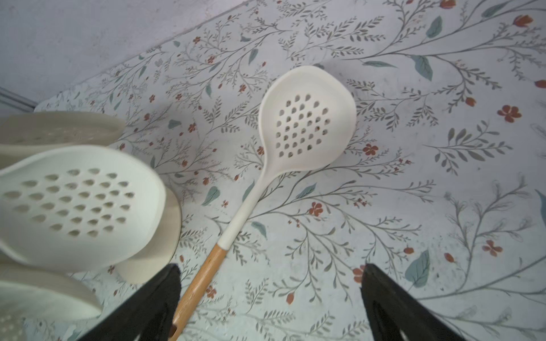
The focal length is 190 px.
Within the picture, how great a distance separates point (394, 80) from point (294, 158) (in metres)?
0.153

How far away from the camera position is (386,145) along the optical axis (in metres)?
0.221

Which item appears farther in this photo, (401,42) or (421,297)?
(401,42)

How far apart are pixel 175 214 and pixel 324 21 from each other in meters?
0.364

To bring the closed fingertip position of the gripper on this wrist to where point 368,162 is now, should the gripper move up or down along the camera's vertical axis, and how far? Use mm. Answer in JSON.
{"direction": "up", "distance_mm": 56}

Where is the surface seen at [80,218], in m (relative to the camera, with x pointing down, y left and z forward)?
(0.046, 0.179, 0.179)

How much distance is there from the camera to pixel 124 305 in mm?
68

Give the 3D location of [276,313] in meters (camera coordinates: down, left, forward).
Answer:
(0.152, -0.006, 0.212)

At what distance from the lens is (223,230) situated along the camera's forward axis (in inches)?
9.75

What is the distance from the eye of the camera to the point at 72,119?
214 mm

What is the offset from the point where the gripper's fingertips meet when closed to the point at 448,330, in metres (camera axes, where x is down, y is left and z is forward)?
(-0.003, -0.054, -0.036)

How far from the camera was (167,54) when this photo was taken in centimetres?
42.6

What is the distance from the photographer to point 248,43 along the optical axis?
1.133 feet

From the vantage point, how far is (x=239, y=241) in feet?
0.818

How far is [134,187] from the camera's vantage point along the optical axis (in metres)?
0.188

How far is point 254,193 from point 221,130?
0.123 m

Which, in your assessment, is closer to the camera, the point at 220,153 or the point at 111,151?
the point at 111,151

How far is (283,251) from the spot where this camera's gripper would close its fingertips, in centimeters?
14.0

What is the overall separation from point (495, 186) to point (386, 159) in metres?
0.092

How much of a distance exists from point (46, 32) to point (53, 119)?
0.452 meters

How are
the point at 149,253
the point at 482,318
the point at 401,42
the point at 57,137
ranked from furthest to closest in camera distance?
1. the point at 149,253
2. the point at 401,42
3. the point at 57,137
4. the point at 482,318

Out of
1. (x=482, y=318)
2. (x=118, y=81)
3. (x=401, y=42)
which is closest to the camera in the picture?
(x=482, y=318)

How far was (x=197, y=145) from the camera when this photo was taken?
0.319 meters

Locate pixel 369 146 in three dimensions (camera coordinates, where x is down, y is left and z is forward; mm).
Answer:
(-22, -118, 227)

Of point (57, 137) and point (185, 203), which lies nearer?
point (57, 137)

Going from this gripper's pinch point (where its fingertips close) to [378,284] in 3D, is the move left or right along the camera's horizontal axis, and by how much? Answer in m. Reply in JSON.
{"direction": "right", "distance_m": 0.046}

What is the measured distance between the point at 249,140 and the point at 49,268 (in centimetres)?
23.3
